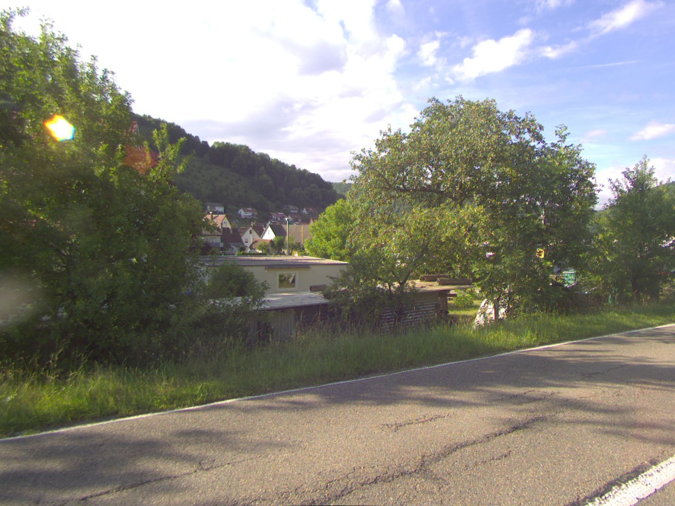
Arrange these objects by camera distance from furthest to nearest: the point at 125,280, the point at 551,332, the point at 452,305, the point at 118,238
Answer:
the point at 452,305, the point at 551,332, the point at 118,238, the point at 125,280

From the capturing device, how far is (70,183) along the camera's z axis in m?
6.19

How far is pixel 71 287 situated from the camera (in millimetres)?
5253

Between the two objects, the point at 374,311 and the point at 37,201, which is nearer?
the point at 37,201

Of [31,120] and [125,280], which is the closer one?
[125,280]

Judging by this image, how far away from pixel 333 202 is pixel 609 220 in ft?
102

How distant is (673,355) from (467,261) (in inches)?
322

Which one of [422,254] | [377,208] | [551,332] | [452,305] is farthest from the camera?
[452,305]

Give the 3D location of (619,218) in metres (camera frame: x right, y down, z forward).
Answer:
(11.08, -1.29, 16.30)

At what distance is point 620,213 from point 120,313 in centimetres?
1788

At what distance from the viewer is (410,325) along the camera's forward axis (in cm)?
874

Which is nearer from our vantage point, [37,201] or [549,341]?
[37,201]

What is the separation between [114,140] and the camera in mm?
6167

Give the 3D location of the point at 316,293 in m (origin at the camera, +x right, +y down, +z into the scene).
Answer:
(-0.49, 0.91, 9.71)

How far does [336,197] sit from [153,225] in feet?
129

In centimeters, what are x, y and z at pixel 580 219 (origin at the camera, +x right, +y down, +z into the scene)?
(654, -88, 1120)

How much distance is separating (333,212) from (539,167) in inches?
1251

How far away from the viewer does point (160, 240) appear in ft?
20.8

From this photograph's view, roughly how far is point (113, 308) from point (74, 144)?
2215mm

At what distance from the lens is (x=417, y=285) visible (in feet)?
35.2

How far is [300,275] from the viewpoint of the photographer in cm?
1917

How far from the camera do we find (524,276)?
11.5 m

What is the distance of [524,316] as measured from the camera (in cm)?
999
